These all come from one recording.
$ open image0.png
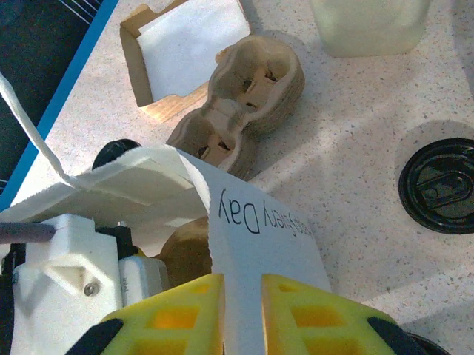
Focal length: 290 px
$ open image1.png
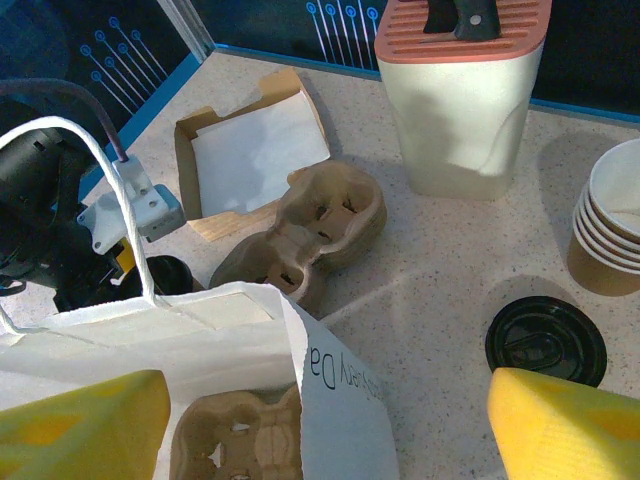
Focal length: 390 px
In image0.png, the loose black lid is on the right.
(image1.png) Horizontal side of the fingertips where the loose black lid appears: right
